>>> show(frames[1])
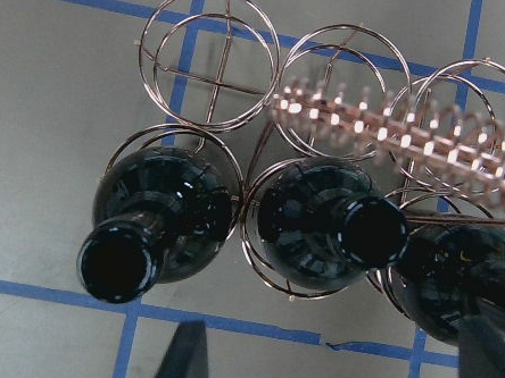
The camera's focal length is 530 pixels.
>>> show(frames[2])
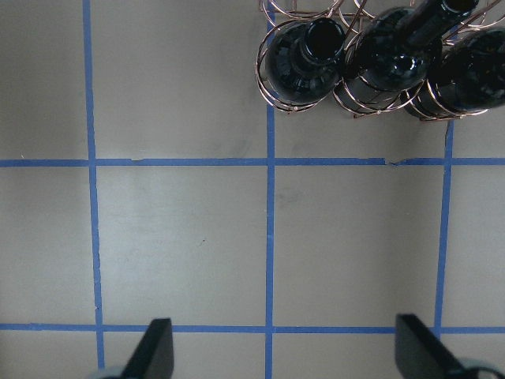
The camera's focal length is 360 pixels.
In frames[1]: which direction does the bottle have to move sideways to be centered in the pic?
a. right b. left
a
